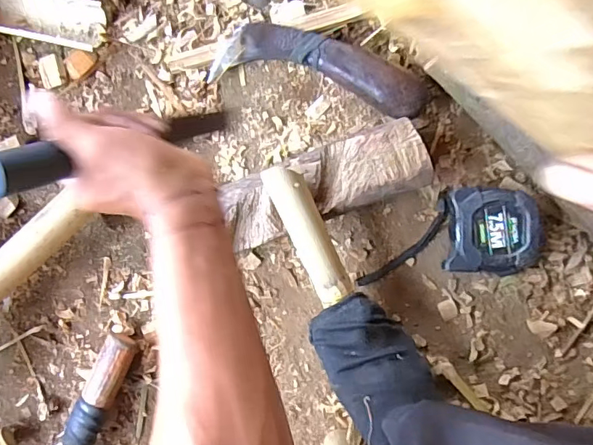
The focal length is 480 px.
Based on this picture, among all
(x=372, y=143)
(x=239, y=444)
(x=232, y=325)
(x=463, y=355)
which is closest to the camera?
(x=239, y=444)

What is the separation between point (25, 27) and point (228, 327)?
0.470 meters

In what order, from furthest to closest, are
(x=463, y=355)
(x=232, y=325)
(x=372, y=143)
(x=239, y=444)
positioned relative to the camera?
(x=463, y=355) > (x=372, y=143) > (x=232, y=325) > (x=239, y=444)

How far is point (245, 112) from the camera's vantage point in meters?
0.535

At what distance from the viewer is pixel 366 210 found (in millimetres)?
536

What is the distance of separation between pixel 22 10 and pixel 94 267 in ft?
1.016

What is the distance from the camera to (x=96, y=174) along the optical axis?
0.283m

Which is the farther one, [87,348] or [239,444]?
[87,348]

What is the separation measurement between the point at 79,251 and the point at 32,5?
0.943ft

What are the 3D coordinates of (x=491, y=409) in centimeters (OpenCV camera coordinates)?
(19.2, 19.3, 53.1)

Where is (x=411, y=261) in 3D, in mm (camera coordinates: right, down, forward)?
(116, 42, 538)

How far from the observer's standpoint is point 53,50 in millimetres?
530

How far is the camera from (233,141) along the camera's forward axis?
534mm

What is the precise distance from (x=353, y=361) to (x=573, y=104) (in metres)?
0.350

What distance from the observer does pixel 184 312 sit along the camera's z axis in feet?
0.886

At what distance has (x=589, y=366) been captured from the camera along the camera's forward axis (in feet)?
1.769

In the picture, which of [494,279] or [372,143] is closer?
[372,143]

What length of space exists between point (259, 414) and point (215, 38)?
0.409 metres

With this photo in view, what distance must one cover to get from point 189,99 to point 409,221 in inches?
10.69

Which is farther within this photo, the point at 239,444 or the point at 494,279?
the point at 494,279

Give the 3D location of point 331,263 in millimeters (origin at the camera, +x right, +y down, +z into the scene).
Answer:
(29, 39, 473)

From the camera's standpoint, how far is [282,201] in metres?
0.460

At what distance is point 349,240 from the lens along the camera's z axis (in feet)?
1.760
